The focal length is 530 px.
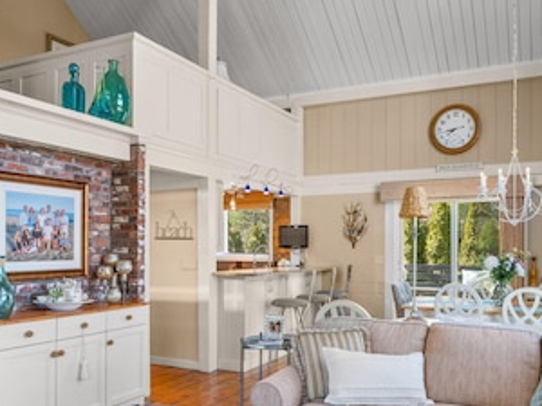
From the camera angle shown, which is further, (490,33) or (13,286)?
(490,33)

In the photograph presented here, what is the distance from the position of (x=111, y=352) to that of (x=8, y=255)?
106cm

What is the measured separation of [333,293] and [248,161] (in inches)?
82.9

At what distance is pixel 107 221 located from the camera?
4869 millimetres

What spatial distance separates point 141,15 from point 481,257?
545 cm

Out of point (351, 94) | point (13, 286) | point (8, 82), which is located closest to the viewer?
point (13, 286)

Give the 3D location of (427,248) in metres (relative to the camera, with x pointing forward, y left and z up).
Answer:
(7.07, -2.13, -0.63)

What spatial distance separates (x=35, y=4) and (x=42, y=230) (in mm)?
4132

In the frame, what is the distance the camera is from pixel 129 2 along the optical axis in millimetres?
7273

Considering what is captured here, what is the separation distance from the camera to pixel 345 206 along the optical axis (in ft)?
24.8

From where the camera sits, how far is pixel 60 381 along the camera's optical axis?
147 inches

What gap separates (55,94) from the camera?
4.85 metres

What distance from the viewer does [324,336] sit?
310cm

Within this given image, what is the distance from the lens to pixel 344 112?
7.68 metres

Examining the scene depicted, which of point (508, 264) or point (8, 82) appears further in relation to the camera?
point (8, 82)

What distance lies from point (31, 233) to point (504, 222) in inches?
207

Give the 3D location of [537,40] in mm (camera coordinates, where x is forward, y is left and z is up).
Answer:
(6300, -3117, 1864)

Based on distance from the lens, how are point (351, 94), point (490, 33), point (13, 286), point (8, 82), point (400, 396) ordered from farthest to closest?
point (351, 94), point (490, 33), point (8, 82), point (13, 286), point (400, 396)

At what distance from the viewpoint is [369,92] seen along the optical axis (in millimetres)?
7457

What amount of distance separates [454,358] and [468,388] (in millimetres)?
188

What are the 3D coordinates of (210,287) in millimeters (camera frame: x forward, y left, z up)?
(5643, 645, -933)

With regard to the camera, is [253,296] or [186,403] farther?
[253,296]

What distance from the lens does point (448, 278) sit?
6876 millimetres
